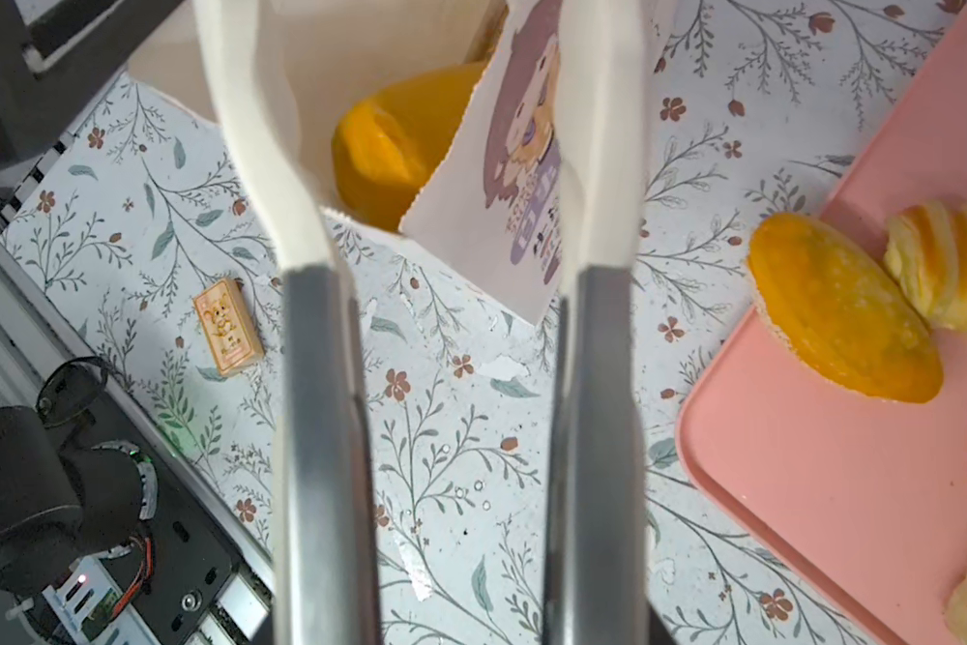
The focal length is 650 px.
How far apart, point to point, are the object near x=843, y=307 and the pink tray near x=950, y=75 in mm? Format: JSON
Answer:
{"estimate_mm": 171}
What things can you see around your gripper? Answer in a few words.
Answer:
Bread pieces, a pink tray, a paper bag, a small box, a floral tablecloth, and some machinery.
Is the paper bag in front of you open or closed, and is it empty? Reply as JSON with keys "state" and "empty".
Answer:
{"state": "open", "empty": false}
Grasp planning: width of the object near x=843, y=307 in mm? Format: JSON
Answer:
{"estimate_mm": 61}
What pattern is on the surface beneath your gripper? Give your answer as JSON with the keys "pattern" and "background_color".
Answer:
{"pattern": "flowers, leaves and branching stems", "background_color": "white"}
